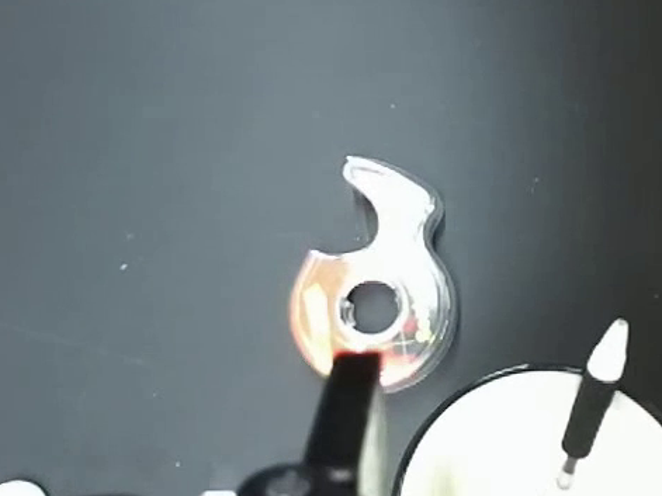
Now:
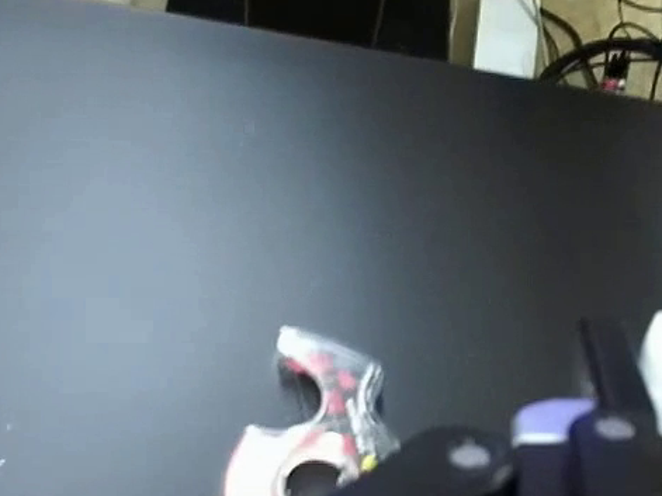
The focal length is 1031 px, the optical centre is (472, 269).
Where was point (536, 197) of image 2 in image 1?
[632, 6]
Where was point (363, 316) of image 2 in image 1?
[440, 136]
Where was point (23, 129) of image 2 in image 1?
out of view
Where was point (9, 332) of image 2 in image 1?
[135, 146]
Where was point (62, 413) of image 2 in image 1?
[177, 220]
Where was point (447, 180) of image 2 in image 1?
out of view
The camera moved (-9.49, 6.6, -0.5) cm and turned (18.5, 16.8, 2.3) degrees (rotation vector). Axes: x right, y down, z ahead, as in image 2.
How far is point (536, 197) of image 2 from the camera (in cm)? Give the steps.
In image 1: (632, 6)
Lens distortion: small
Without the rotation = (632, 6) rotated by (-18.5, -16.8, -2.3) degrees = (321, 347)
Disparity in x = 321 - 536 = -215 px
Pixels from centre = 321 - 472 = -151 px
Depth = (focal length · move right - pixels from centre · move ahead) / disparity = (1031 · (-9.49) - (-151) · (-0.5)) / (-215) = (-9784.19 - 75.5) / (-215) = -9859.69 / (-215) = 45.9 cm
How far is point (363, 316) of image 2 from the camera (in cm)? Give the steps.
In image 1: (440, 136)
Lens distortion: small
Without the rotation = (440, 136) rotated by (-18.5, -16.8, -2.3) degrees = (122, 485)
Disparity in x = 122 - 363 = -241 px
Pixels from centre = 122 - 472 = -350 px
Depth = (focal length · move right - pixels from centre · move ahead) / disparity = (1031 · (-9.49) - (-350) · (-0.5)) / (-241) = (-9784.19 - 175) / (-241) = -9959.19 / (-241) = 41.3 cm
